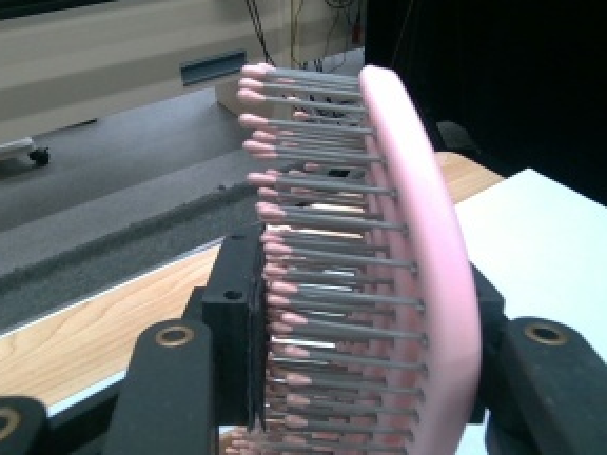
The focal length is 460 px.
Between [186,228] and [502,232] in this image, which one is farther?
[186,228]

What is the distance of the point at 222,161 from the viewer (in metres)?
1.669

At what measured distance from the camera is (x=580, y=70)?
1.148 m

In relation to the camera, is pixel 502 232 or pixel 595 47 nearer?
pixel 502 232

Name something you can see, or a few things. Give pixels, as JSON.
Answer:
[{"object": "curved pink hairbrush", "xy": [409, 245]}]

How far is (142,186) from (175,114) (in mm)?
530

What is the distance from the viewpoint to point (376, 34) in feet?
4.307

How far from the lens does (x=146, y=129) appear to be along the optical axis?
1852mm

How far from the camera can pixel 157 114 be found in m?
1.951

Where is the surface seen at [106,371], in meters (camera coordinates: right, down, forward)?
(-0.139, 0.102, 0.313)

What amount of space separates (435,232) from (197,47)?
1368 mm

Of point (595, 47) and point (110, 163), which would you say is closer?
point (595, 47)

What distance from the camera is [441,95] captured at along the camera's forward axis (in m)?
1.512

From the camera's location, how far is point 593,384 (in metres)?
0.061

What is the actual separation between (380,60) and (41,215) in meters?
1.155

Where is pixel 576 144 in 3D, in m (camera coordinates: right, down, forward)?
(0.718, -0.219, 1.236)

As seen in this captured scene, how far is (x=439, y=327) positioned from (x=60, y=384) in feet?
1.028

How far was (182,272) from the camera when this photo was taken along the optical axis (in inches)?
15.40
